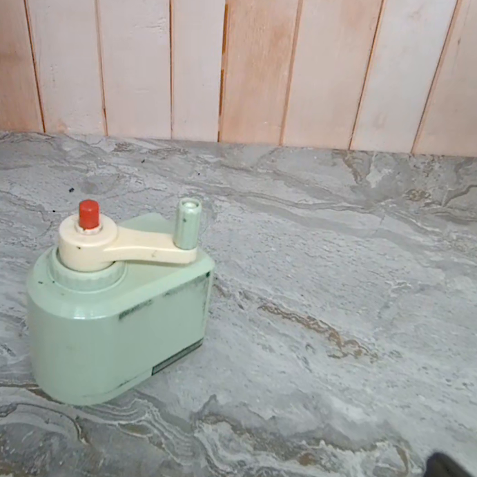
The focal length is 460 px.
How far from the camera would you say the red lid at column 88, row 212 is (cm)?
~19.7 cm
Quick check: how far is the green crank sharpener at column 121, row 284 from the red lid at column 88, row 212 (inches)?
~1.3 in
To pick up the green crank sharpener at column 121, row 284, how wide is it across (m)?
~0.086 m
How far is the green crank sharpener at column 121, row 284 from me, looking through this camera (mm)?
~204 mm
